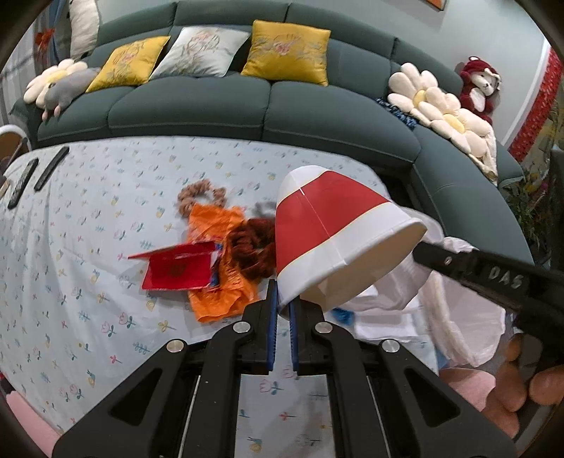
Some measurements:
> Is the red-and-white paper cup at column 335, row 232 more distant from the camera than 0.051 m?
yes
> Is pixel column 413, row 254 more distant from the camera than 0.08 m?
yes
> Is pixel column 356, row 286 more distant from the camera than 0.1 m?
yes
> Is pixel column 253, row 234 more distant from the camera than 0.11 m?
yes
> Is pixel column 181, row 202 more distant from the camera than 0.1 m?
yes
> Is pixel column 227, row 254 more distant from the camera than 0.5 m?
no
